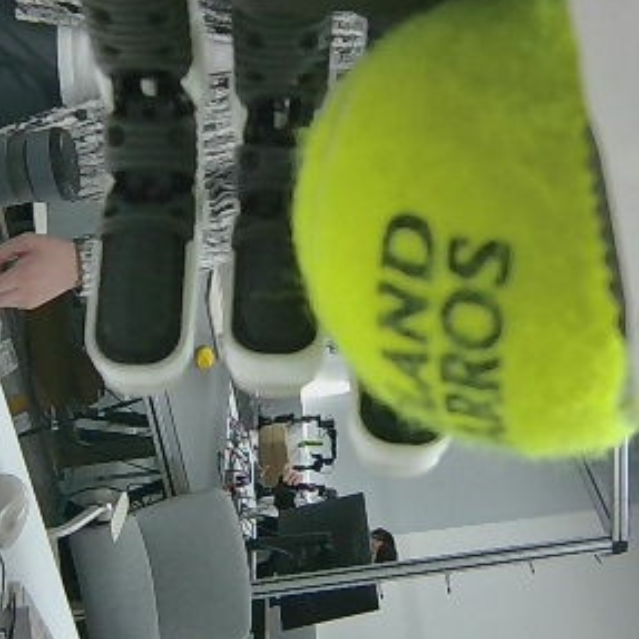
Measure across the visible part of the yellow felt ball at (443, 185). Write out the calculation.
Physical size ≈ 4.8 cm
Endpoints: (416, 15), (485, 444)
Size in the image = √((485 - 416)² + (444 - 15)²) = 435 px
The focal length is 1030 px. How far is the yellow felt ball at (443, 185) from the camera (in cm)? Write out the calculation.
Depth = focal length · physical size / size in the image = 1030 · 4.8 / 435 = 11.4 cm
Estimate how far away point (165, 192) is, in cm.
17.5
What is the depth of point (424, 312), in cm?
10.9
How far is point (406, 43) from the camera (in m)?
0.106
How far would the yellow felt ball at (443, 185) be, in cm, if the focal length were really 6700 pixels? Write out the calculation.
Depth = focal length · physical size / size in the image = 6700 · 4.8 / 435 = 73.9 cm
